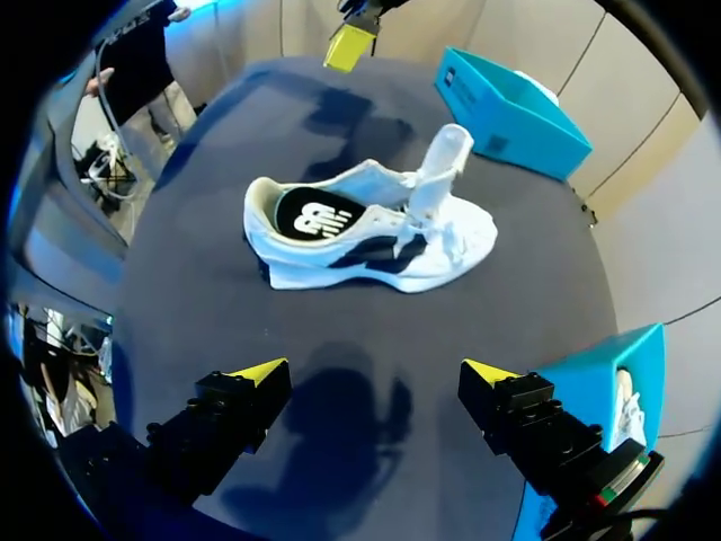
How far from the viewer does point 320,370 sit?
0.236m

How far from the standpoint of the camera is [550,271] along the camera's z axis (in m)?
0.327

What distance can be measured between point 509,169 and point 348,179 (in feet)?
1.262

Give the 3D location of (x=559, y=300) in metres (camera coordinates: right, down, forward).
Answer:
(0.307, 0.038, 0.310)

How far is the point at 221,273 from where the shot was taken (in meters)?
0.255

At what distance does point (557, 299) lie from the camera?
1.016ft

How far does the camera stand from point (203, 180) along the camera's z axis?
301 millimetres

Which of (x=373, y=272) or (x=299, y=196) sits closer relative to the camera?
(x=299, y=196)

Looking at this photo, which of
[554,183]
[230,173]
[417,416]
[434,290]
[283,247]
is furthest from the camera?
[554,183]

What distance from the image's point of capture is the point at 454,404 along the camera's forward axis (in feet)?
0.786

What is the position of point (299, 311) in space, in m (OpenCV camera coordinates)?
(-0.086, 0.038, 0.255)

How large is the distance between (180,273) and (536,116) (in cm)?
63.3

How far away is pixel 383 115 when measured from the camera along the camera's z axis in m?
0.408

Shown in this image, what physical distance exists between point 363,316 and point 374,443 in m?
0.148

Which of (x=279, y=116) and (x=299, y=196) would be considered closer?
(x=299, y=196)

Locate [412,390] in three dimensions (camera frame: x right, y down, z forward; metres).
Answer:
(0.041, 0.126, 0.241)

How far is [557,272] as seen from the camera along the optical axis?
32.9 cm

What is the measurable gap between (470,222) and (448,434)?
251 millimetres

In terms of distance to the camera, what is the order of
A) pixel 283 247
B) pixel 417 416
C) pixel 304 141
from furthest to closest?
pixel 304 141, pixel 417 416, pixel 283 247

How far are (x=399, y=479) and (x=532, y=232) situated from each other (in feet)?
1.400

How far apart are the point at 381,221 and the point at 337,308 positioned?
4.68 inches

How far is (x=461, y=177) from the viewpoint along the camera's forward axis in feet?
1.198
